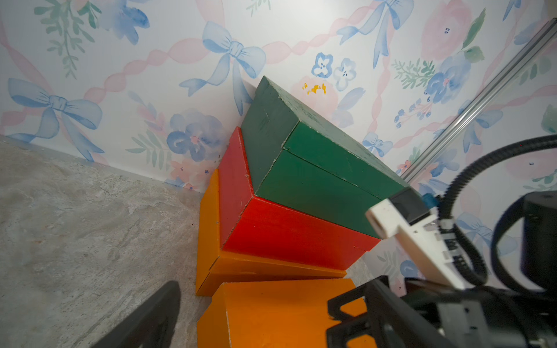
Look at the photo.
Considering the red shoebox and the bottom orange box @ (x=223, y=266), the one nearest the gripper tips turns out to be the red shoebox.
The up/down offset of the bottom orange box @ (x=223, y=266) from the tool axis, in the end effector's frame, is 18.8 cm down.
